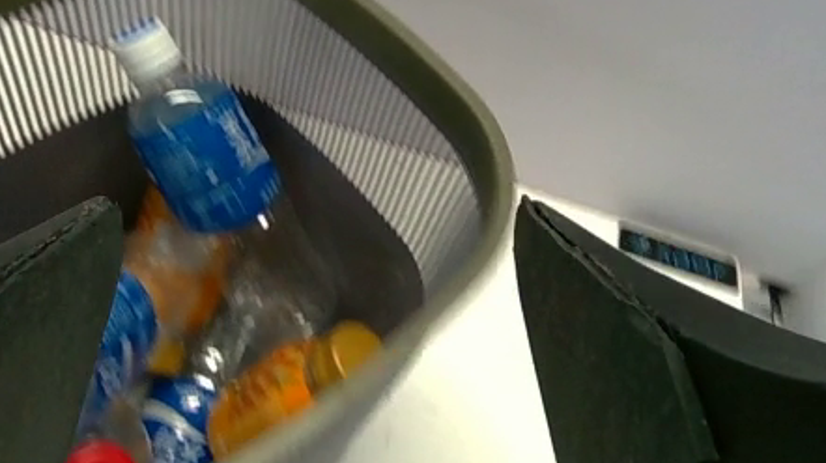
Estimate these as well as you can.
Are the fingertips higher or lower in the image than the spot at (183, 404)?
higher
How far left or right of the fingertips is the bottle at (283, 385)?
left by 2.9 cm
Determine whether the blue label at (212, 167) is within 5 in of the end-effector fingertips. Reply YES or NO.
NO
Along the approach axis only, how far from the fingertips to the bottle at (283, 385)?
6.1 cm
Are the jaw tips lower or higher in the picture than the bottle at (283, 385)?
higher
